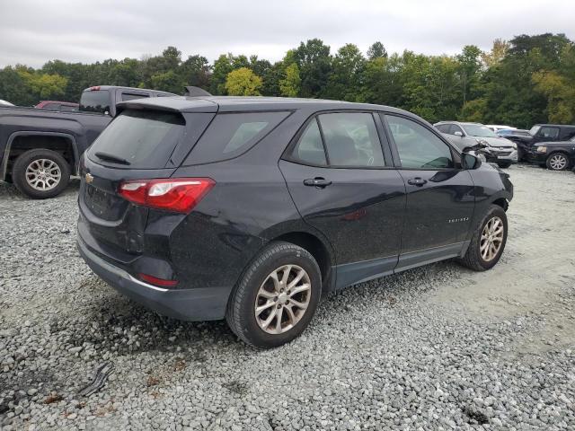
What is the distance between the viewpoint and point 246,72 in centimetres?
7838

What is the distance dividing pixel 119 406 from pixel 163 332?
826mm

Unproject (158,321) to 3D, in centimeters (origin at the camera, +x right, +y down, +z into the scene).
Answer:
(-99, 81, 350)

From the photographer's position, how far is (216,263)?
281 centimetres

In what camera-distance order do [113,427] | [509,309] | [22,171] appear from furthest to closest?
1. [22,171]
2. [509,309]
3. [113,427]

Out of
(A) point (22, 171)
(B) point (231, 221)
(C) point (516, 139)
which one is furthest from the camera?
(C) point (516, 139)

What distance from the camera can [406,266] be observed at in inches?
158

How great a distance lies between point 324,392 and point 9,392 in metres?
1.82

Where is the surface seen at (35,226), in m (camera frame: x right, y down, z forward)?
(-3.22, 0.14, 5.83)

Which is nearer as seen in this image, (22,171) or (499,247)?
(499,247)

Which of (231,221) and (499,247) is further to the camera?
(499,247)

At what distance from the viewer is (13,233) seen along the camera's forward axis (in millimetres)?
5492

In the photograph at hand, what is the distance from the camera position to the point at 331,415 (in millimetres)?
2551

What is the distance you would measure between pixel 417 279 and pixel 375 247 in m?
1.27

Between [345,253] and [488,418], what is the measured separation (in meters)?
1.41

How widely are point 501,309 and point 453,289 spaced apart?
1.67 ft

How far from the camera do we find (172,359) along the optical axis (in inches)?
119

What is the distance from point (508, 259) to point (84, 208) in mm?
4718

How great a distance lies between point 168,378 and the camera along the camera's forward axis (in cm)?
281

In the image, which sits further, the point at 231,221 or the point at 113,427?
the point at 231,221

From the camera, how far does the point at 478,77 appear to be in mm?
51938

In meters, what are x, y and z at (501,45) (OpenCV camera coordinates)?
(28.88, -22.95, 61.50)

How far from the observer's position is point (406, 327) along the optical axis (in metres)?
3.63
